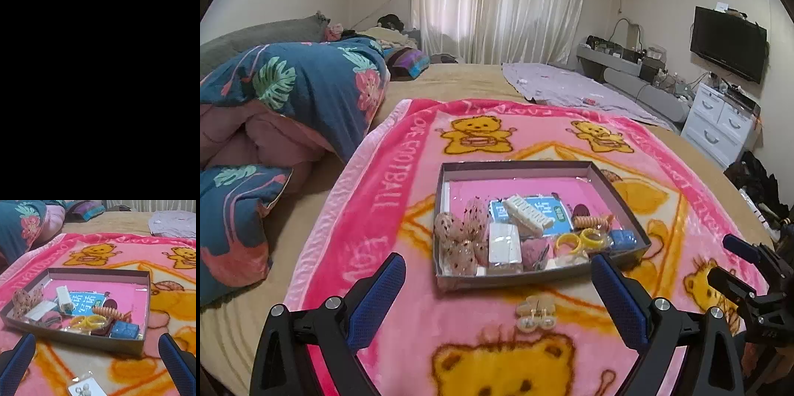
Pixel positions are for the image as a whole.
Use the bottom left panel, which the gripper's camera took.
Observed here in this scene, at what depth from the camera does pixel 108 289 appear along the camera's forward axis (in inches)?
16.73

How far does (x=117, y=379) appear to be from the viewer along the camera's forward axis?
0.737 ft

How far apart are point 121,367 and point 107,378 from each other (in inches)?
1.17

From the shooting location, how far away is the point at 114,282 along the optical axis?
0.447m

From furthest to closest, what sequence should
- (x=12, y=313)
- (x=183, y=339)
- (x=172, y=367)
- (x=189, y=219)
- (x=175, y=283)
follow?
(x=189, y=219), (x=175, y=283), (x=12, y=313), (x=183, y=339), (x=172, y=367)

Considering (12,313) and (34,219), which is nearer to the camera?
(12,313)

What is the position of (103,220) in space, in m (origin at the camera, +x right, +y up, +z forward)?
(0.040, 0.608, 1.223)

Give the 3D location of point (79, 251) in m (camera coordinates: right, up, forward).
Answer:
(-0.075, 0.193, 0.675)

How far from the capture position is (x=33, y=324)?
30.8 cm

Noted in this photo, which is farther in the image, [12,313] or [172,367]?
[12,313]

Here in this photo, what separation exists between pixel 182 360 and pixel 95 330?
0.203 m

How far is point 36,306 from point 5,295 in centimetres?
19.0

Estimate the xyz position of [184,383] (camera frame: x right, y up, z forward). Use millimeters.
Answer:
(47, -47, 74)

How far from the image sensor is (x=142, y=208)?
238.5 centimetres

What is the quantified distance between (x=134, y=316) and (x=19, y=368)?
0.274 metres

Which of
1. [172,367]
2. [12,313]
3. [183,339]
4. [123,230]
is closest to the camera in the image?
[172,367]

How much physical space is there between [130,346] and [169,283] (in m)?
0.248

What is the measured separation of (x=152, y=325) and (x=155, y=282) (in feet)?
0.515

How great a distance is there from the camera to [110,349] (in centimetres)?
26.6

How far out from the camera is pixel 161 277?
45.0cm

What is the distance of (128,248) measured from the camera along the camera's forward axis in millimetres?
649

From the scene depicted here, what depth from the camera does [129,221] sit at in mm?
1125

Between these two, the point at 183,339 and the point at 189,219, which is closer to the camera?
the point at 183,339
